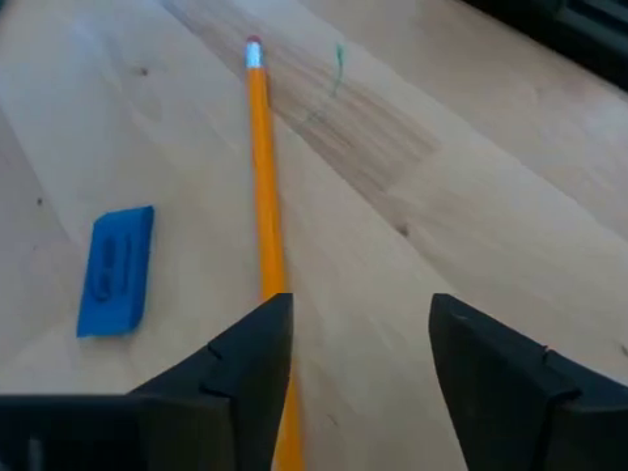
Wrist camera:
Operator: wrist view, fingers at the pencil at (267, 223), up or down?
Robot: up
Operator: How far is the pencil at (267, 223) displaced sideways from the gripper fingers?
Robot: 3.1 centimeters left
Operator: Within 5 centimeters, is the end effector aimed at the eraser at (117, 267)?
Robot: no
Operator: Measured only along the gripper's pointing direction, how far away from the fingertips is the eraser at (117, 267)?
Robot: 4.0 centimeters
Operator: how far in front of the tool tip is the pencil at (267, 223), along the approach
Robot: 4.3 centimeters
